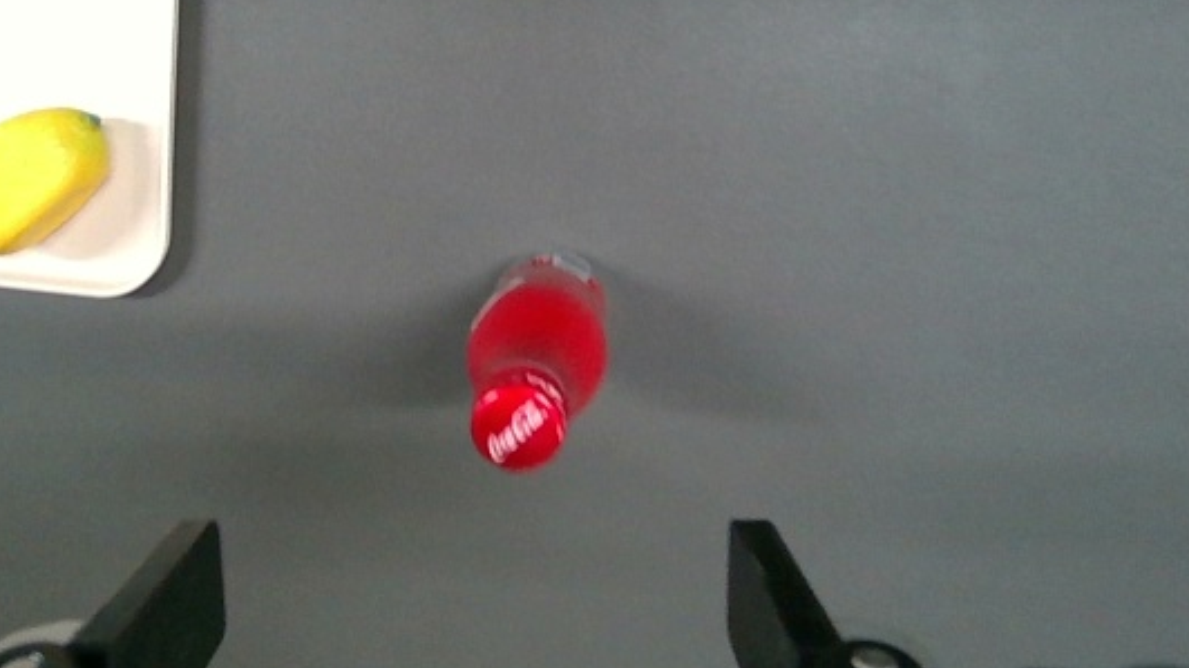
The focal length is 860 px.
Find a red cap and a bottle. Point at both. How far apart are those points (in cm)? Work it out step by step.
Red cap: at (517, 418), depth: about 24.7 cm
Bottle: at (537, 356), depth: about 27.2 cm
Offset in the image plane: about 1.6 cm
Depth offset = 27.2 - 24.7 = 2.5 cm
Straight-line distance = sqrt(offset in the image plane^2 + depth offset^2) = sqrt(1.6^2 + 2.5^2) = 3.0 cm
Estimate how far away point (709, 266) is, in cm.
41.9
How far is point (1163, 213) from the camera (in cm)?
40.3
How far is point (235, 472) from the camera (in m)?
0.447
